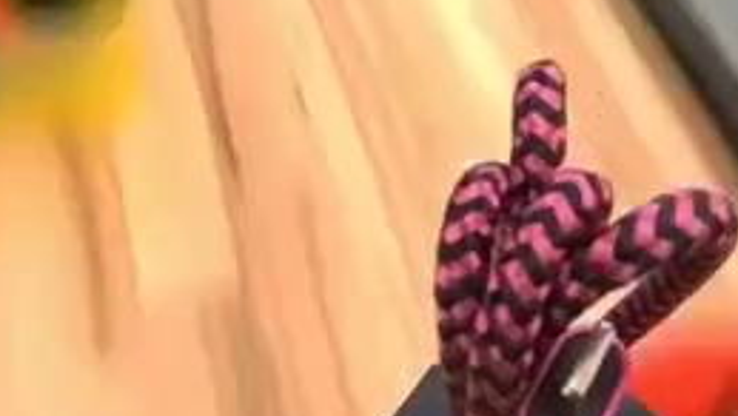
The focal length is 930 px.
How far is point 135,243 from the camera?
0.403 meters

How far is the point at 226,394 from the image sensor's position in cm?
36.2

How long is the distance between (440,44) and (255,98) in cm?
10.5

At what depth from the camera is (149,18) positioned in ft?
1.605

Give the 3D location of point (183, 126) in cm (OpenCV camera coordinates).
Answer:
(-8.7, -3.8, 44.5)

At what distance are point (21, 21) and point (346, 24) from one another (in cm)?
16.2

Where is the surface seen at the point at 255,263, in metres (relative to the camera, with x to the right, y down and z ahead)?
(-0.048, 0.024, 0.401)

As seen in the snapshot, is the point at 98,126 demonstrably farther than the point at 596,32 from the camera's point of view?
No

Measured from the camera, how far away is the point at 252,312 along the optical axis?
386mm

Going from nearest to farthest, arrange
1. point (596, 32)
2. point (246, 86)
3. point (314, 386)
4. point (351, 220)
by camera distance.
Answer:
point (314, 386)
point (351, 220)
point (246, 86)
point (596, 32)

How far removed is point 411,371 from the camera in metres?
0.374

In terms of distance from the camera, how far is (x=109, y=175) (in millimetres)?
425

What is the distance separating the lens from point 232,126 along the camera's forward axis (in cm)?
44.8

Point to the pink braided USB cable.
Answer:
(539, 340)

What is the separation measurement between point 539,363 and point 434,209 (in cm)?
34.9

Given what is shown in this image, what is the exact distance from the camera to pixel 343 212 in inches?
16.58

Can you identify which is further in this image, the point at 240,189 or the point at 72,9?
the point at 72,9

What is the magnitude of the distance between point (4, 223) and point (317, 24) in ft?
0.625
